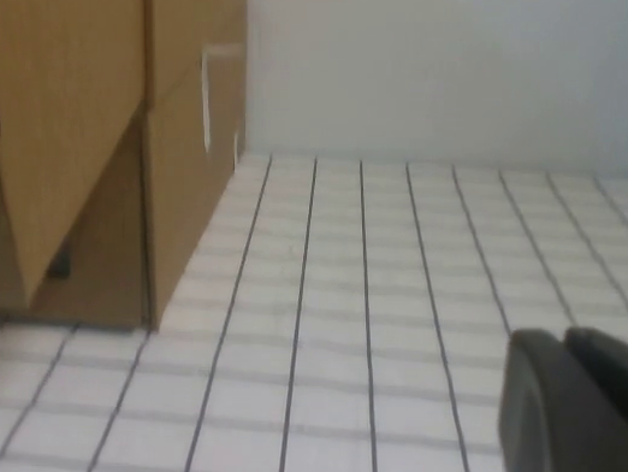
### whats closer to the camera pixel x=310, y=448 or pixel x=420, y=63
Pixel x=310, y=448

### Between pixel x=549, y=261 and pixel x=455, y=39, how far is it?
24cm

### Which is at less depth: pixel x=396, y=372 or pixel x=549, y=261?
Pixel x=396, y=372

